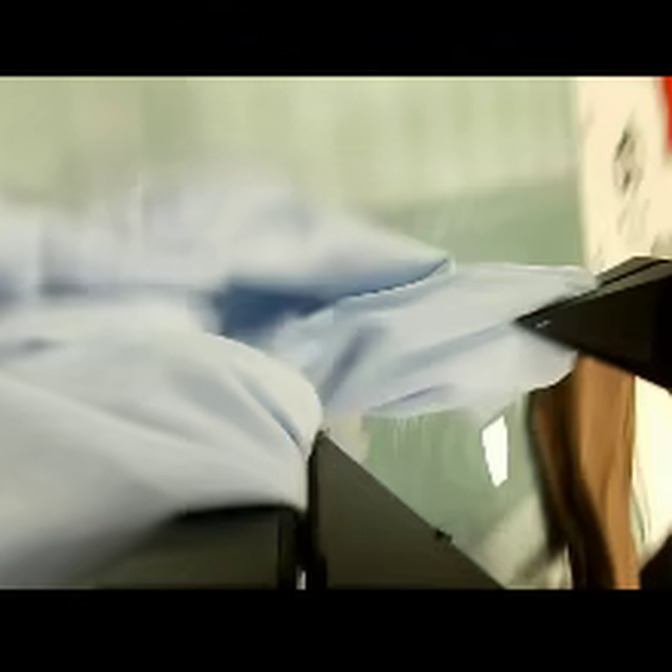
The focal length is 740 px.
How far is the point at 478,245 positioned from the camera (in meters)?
0.627

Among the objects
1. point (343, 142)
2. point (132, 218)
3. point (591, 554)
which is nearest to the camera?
point (132, 218)

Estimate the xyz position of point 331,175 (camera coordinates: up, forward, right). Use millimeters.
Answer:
(107, 491, -3)

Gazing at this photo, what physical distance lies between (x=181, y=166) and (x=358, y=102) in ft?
0.558

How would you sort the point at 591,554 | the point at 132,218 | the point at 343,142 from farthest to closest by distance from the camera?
the point at 591,554 > the point at 343,142 > the point at 132,218

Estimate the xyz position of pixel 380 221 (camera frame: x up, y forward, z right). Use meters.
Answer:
(0.082, 0.525, 0.031)

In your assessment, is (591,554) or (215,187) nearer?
(215,187)

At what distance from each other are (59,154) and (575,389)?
0.467 m

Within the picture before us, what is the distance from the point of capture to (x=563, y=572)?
0.679m

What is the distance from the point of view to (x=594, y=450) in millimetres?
652

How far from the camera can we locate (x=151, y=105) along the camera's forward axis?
1.229ft

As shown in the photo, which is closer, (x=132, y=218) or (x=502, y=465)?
(x=132, y=218)

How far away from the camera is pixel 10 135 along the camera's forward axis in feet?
1.042

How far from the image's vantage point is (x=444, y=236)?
58.9cm

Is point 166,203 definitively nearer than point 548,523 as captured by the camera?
Yes

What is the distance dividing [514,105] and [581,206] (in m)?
0.152

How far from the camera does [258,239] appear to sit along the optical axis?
427mm

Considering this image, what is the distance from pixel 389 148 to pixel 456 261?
4.37 inches

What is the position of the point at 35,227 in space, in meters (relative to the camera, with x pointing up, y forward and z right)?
(0.049, 0.325, -0.135)

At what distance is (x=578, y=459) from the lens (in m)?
0.640

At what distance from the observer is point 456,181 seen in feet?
2.024

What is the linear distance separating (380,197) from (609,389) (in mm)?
302

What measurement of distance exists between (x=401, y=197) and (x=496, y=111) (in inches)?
7.01
